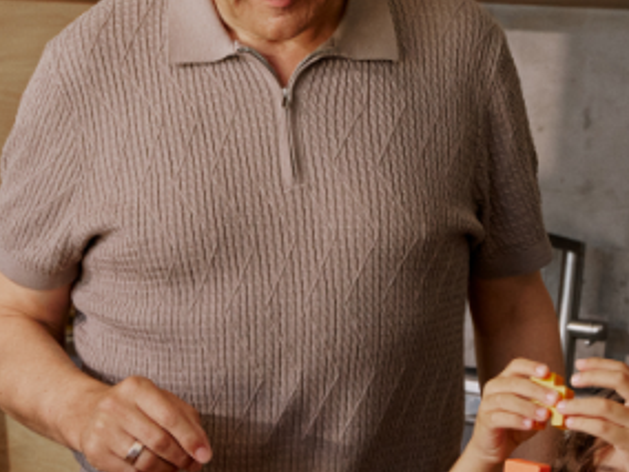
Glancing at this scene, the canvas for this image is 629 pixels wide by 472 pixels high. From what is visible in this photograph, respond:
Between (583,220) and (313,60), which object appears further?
(583,220)

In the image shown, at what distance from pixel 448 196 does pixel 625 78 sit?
5.04ft

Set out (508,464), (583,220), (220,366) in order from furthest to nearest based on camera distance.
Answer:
1. (583,220)
2. (220,366)
3. (508,464)

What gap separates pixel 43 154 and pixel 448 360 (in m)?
0.48

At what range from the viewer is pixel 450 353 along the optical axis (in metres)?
1.57

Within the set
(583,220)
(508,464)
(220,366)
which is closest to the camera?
(508,464)

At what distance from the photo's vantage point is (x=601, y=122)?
116 inches

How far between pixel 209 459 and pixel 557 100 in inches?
71.7

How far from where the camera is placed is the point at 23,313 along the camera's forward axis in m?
1.57

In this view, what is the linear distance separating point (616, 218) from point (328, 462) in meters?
1.61

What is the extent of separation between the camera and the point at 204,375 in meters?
1.46

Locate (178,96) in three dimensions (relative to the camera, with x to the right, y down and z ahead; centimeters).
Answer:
(-14, -14, 148)

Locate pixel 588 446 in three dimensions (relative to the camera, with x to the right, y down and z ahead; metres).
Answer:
(0.29, 0.22, 1.56)

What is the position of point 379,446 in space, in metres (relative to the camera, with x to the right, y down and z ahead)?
(0.07, 0.21, 1.50)

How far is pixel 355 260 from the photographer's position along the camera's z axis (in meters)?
1.45

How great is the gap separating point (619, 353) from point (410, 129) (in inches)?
61.1

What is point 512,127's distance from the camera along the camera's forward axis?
155 centimetres

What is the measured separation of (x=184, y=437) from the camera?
128cm

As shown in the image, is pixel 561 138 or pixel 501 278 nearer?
pixel 501 278

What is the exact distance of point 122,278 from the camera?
4.91 feet

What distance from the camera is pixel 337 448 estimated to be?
1464 millimetres

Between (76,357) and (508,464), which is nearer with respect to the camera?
(508,464)

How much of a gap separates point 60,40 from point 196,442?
49 centimetres
